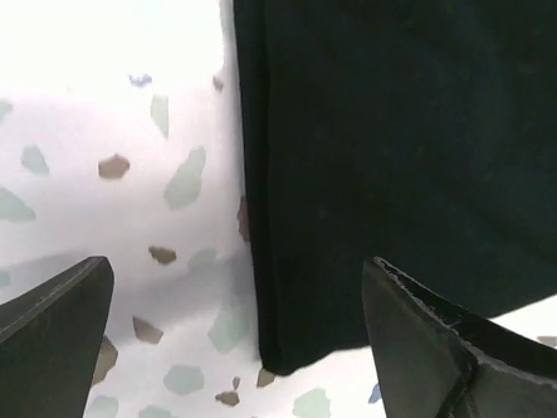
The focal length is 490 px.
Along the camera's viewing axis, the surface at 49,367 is 102 mm out.
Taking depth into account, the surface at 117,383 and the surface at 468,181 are 161 mm apart.
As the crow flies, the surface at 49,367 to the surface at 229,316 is 92 mm.
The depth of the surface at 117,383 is 175 mm.
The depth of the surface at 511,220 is 232 mm.
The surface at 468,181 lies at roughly 211 mm from the camera.
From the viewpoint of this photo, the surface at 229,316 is 189 mm away.
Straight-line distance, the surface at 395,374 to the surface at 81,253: 107 mm.
